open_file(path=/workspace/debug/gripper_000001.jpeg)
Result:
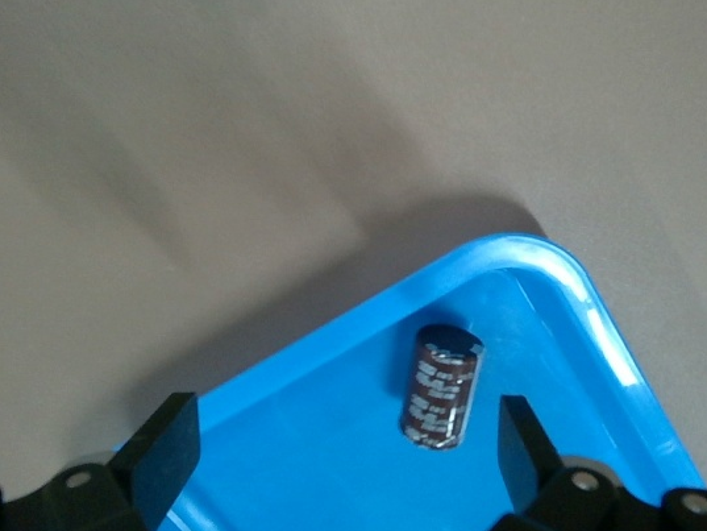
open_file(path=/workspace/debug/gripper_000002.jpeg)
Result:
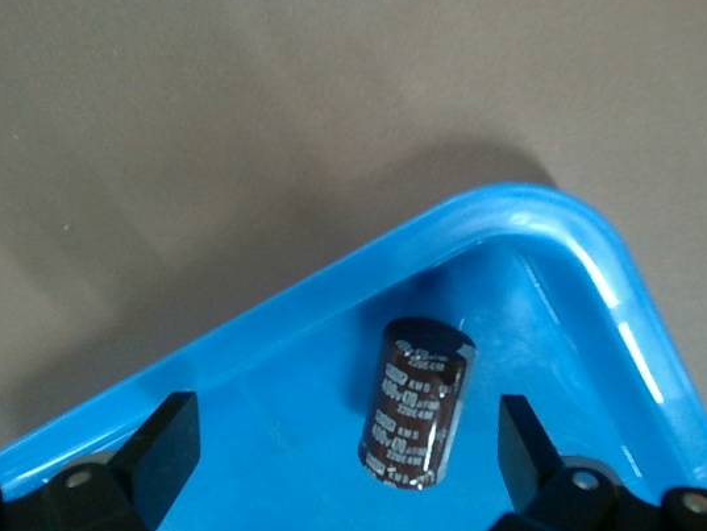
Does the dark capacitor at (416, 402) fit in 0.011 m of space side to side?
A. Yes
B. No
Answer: B
